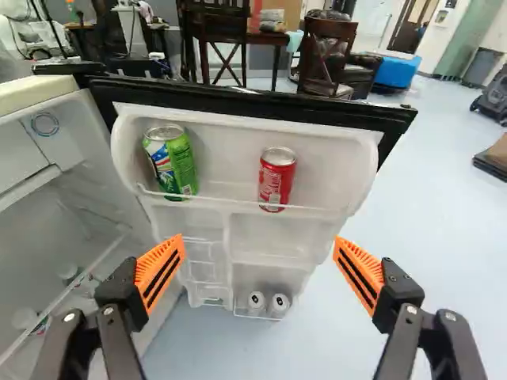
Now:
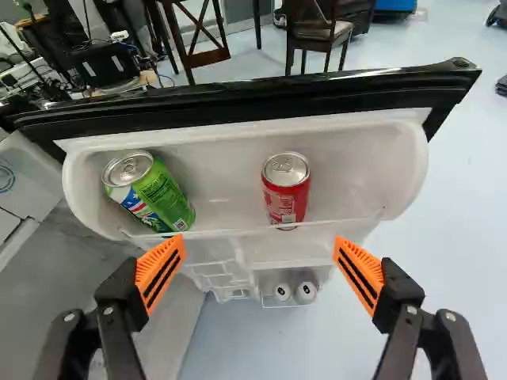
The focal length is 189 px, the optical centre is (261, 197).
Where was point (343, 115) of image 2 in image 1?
[322, 125]
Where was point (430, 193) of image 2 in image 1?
[406, 239]
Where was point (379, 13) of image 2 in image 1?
[377, 85]
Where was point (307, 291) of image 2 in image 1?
[280, 303]
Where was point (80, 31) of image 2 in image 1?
[121, 44]
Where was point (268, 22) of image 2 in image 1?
[283, 75]
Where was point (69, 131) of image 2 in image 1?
[126, 97]
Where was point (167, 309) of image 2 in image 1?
hidden
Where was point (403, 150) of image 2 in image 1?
[361, 158]
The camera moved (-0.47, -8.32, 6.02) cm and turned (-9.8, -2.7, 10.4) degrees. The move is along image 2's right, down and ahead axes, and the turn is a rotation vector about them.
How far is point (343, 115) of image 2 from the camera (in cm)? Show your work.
Same point in image 1: (322, 125)
Lens distortion: small
With the camera's turn undone = (322, 125) rotated by (9.8, 2.7, -10.4) degrees = (319, 71)
Parallax in y = 71 - 115 = -44 px
Pixels from centre = 71 - 197 = -126 px
Depth = (focal length · move down - pixels from centre · move ahead) / parallax = (189 · (-8.32) - (-126) · 6.02) / (-44) = (-1572.48 - (-758.52)) / (-44) = -813.96 / (-44) = 18.5 cm
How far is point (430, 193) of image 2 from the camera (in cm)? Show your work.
Same point in image 1: (406, 239)
Lens distortion: small
With the camera's turn undone = (406, 239) rotated by (9.8, 2.7, -10.4) degrees = (421, 179)
Parallax in y = 179 - 193 = -14 px
Pixels from centre = 179 - 197 = -18 px
Depth = (focal length · move down - pixels from centre · move ahead) / parallax = (189 · (-8.32) - (-18) · 6.02) / (-14) = (-1572.48 - (-108.36)) / (-14) = -1464.12 / (-14) = 104.6 cm
